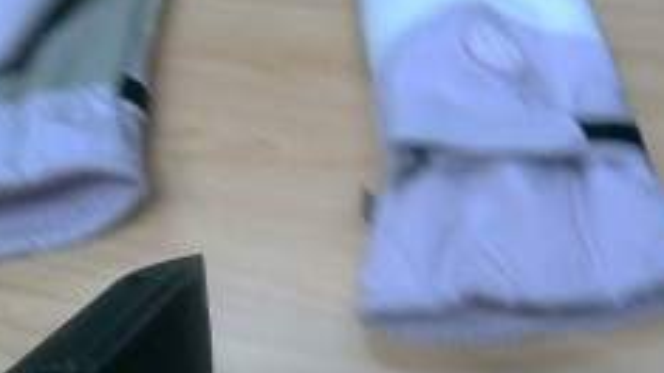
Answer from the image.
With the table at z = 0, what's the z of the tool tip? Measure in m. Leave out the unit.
0.092

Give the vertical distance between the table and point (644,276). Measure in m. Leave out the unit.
0.027

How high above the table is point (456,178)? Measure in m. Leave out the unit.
0.035

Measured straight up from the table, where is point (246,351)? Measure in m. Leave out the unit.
0.000

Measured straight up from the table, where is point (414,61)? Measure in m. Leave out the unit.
0.038

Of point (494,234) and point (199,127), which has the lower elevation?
point (199,127)

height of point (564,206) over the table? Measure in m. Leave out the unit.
0.031

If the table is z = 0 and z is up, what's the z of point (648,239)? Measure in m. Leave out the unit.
0.029

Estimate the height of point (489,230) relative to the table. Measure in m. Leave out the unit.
0.032

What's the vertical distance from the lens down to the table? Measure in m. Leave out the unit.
0.188

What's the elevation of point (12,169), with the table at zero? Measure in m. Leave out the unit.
0.033

